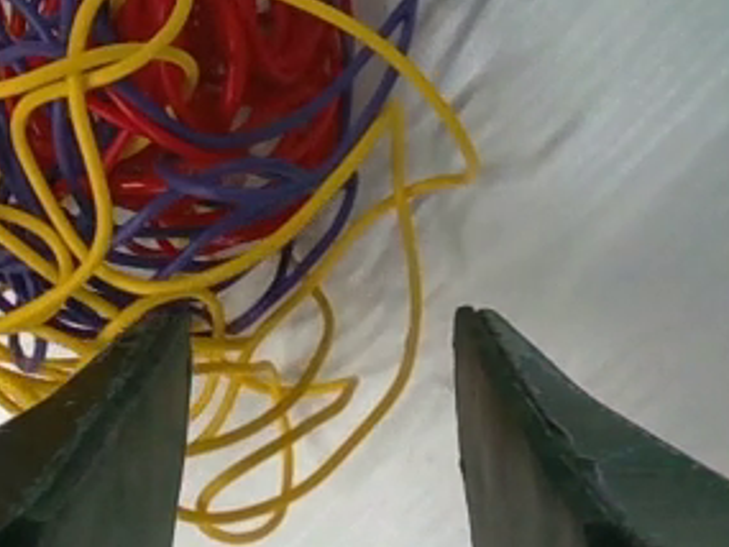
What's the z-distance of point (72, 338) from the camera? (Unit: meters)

Approx. 0.175 meters

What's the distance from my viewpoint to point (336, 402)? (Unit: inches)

Approx. 8.0 inches

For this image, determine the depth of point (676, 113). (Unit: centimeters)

Approx. 17.3 centimeters

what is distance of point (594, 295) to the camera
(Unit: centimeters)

Approx. 18.5 centimeters

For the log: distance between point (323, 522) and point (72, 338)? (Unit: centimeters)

Approx. 6.5 centimeters

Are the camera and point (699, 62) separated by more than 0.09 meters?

Yes

